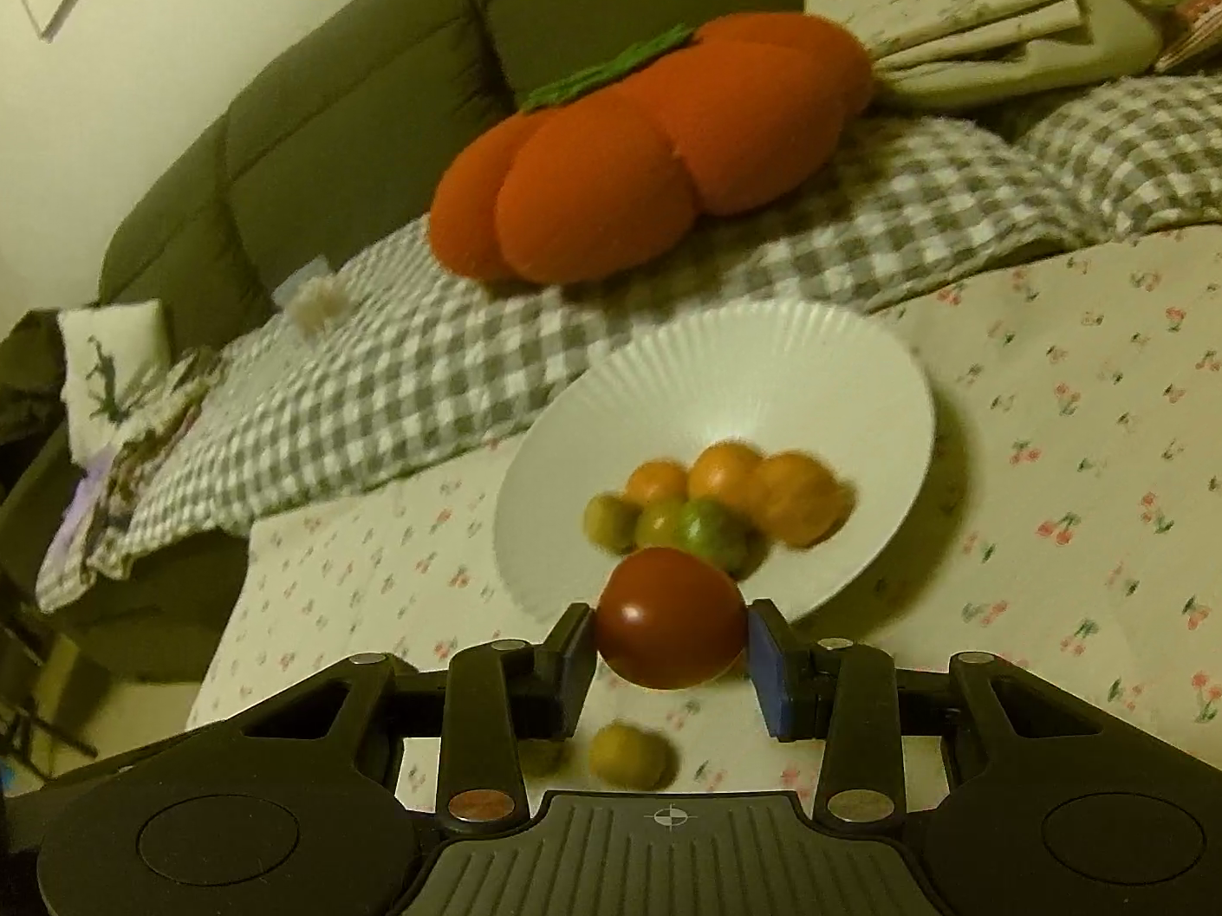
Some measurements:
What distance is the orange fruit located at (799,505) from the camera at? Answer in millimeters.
241 mm from the camera.
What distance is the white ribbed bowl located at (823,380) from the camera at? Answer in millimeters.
311 mm from the camera.
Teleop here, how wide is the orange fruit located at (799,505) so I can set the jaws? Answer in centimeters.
Best guess: 3.8 cm.
